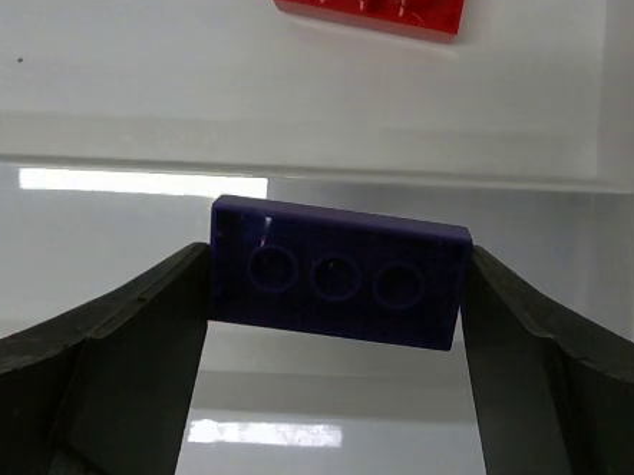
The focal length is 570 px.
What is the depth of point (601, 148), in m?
0.212
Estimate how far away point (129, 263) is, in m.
0.214
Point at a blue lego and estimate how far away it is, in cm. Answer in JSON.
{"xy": [310, 269], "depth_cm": 13.4}
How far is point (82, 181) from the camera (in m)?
0.213
